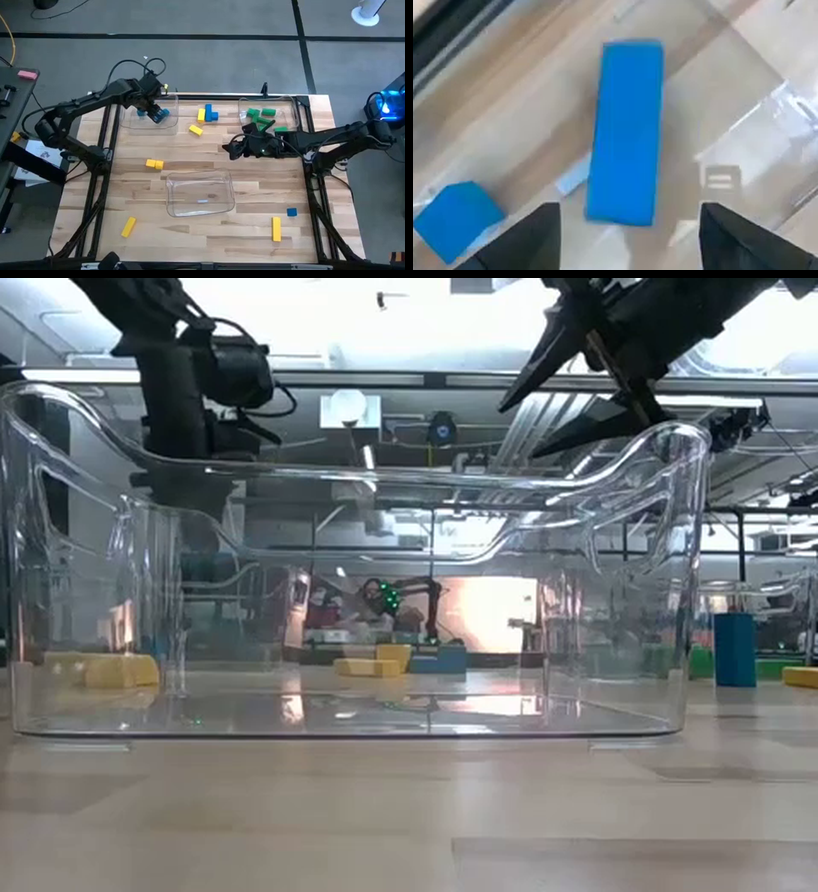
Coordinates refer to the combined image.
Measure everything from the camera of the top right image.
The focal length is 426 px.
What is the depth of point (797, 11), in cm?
22.7
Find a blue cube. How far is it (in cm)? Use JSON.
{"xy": [456, 222], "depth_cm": 21.7}
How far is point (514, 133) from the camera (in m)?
0.246
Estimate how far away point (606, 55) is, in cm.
21.5
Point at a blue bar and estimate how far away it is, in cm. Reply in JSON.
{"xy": [624, 130], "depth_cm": 20.9}
